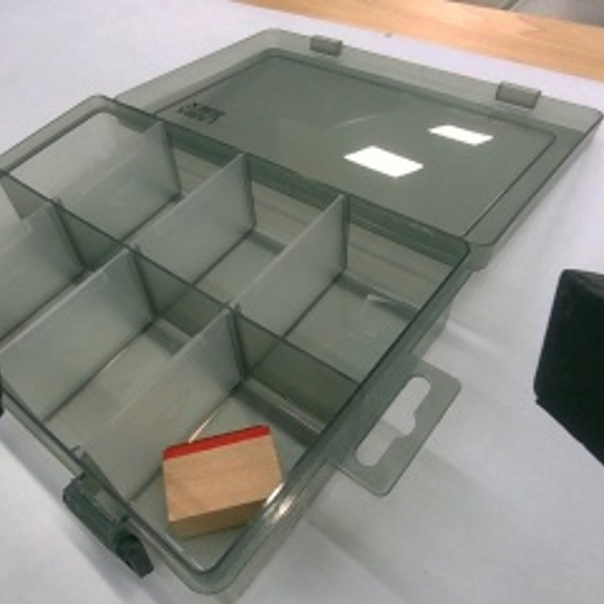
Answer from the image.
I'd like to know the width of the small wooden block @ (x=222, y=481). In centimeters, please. 3.5
